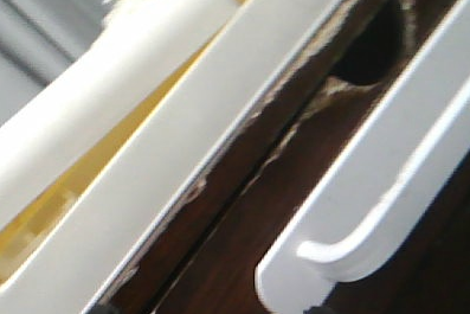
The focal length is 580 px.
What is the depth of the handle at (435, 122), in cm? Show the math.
Real size ≈ 3.5 cm
Opposite edges: (391, 89), (469, 148)
Size in the image = √((469 − 391)² + (148 − 89)²) = 98 px
Depth = focal length × real size ÷ size in the image = 580 × 3.5 ÷ 98 = 20.7 cm
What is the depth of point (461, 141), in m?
0.20
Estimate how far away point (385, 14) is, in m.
0.23
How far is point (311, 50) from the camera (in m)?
0.22
